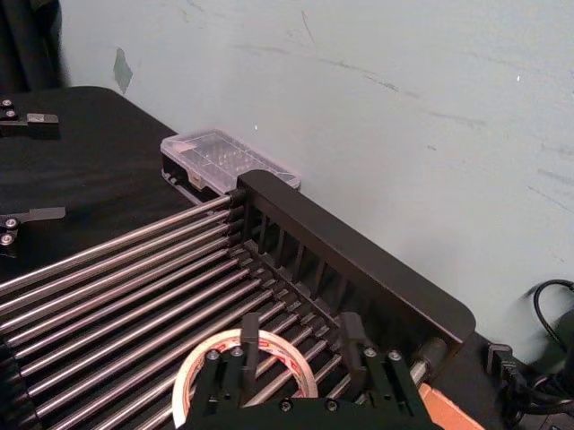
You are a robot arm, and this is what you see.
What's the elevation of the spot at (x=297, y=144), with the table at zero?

about 82 mm

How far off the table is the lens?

about 253 mm

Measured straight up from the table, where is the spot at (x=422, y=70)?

about 194 mm

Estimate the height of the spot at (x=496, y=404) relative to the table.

about 0 mm

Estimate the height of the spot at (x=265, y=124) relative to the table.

about 86 mm

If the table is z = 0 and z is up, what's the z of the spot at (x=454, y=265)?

about 52 mm

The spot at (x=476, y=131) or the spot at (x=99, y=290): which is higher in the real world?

the spot at (x=476, y=131)

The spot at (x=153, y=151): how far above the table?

about 0 mm

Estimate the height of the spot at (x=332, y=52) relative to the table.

about 185 mm

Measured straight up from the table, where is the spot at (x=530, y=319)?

about 46 mm

